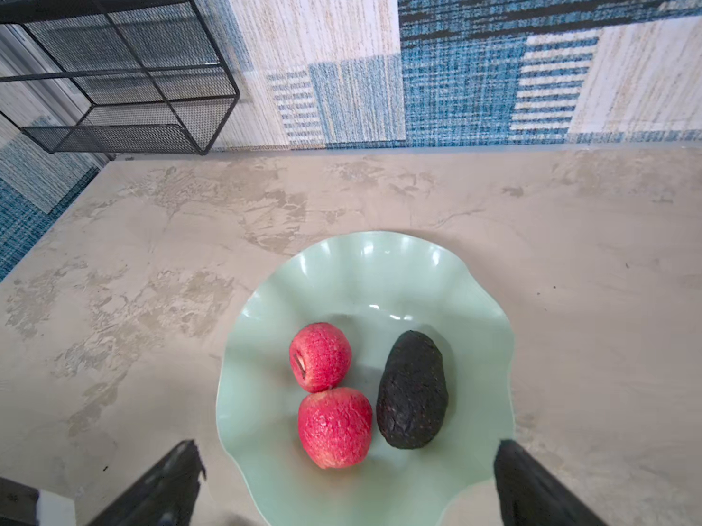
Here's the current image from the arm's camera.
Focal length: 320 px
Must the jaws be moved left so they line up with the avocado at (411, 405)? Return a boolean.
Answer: False
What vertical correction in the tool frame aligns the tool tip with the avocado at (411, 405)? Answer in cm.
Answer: 9.1 cm down
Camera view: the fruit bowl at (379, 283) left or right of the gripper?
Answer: Right
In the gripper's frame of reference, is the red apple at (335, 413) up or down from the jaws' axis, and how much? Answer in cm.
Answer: 10.0 cm down
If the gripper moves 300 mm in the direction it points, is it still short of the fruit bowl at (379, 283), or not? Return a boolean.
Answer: False
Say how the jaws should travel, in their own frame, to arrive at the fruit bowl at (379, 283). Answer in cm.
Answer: 3.4 cm to the right, 5.6 cm down and 21.5 cm forward
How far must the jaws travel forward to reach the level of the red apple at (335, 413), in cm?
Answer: 10.7 cm
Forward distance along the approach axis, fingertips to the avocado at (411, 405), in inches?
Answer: 4.1 in
